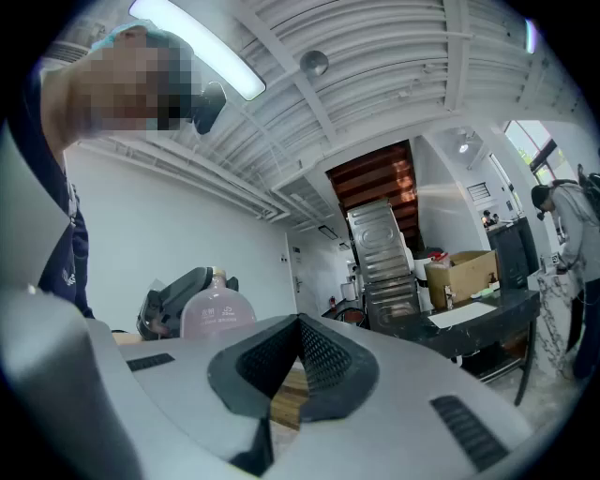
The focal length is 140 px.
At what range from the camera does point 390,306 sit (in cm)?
117.7

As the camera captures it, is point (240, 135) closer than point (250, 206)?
Yes

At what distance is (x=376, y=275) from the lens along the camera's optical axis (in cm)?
129.8

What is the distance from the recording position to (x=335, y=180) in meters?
2.009

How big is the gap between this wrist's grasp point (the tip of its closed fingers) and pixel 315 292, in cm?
346.1

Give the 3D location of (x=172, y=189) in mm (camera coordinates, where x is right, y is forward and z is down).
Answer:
(-1525, 1285, -633)

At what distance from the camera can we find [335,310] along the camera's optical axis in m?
3.721

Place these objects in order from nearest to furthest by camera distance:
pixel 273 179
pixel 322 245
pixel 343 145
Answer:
pixel 343 145 → pixel 273 179 → pixel 322 245

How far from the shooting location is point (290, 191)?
95.82 inches

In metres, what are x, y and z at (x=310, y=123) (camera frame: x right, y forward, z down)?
(0.116, 1.301, -1.335)

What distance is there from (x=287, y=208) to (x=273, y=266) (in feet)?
3.421

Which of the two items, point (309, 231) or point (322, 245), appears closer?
point (309, 231)

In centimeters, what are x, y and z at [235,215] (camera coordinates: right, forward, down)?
(-98.7, 204.0, -42.7)

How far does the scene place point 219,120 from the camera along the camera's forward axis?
1.063 m

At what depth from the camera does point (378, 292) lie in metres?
1.260

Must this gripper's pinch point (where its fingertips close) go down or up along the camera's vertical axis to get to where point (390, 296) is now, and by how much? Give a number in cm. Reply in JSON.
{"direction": "down", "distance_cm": 46.8}

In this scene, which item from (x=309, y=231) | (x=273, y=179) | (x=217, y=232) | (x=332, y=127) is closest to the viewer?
(x=332, y=127)

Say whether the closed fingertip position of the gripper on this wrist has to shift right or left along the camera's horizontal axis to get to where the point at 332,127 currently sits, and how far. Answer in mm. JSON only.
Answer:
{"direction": "right", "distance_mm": 343}

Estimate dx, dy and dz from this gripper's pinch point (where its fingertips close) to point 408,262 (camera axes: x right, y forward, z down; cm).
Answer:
(104.6, 106.1, 13.9)

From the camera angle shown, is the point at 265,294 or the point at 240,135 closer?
the point at 240,135

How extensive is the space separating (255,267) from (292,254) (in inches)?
41.96

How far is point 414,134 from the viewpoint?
1.186 m

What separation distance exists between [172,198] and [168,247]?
1.945 feet

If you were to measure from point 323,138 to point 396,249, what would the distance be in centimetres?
154.1

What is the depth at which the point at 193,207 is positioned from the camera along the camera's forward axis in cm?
149.4

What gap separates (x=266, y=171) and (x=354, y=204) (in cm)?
146.0

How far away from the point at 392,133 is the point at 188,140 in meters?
2.314
